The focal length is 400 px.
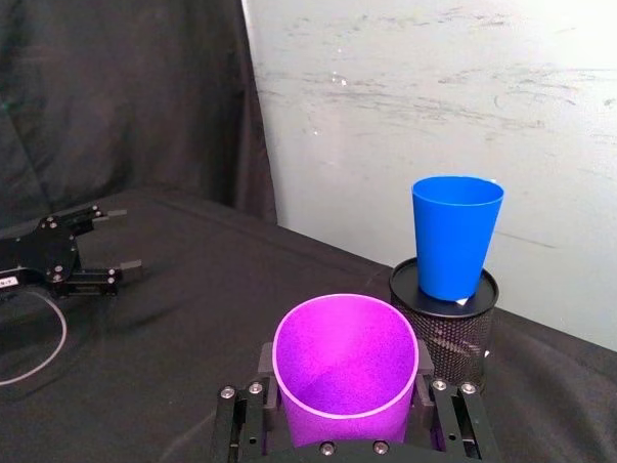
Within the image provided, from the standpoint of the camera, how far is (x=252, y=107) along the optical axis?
3.129ft

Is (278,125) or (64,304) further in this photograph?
(278,125)

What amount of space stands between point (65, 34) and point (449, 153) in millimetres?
709

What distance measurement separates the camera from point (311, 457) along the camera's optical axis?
0.358ft

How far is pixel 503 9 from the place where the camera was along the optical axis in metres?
0.553

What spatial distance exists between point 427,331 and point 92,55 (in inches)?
30.39

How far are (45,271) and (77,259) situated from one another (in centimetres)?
2.7

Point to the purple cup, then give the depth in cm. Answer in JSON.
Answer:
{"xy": [345, 366], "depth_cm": 17.3}

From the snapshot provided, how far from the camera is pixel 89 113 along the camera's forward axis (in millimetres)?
768

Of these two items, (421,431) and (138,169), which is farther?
(138,169)

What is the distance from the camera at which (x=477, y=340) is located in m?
0.303

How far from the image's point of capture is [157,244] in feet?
2.040

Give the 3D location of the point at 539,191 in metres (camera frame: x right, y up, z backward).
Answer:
(0.355, 0.062, -0.609)

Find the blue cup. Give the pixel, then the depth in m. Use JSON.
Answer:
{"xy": [455, 238], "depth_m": 0.272}

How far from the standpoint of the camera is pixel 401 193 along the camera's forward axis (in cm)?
79.7

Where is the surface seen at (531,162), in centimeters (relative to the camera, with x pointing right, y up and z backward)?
(33.9, 10.5, -60.2)

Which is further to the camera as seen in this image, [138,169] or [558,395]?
[138,169]

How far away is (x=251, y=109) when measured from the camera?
3.135 feet

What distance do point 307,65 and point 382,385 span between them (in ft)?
2.610
